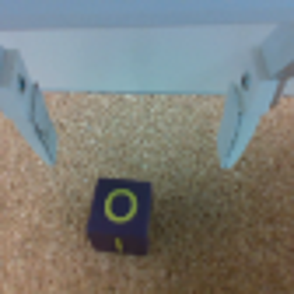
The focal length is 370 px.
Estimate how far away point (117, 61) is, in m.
0.30
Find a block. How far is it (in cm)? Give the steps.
Position in the image: (117, 222)
Edge pixels: (89, 217), (148, 217)
Size in pixels = 148 - 89 = 59 px
Actual size ≈ 3.4 cm
Distance from the camera = focal length × actual size / size in pixels = 370 × 3.4 / 59 = 21.3 cm
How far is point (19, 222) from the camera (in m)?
0.25
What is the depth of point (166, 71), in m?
0.30
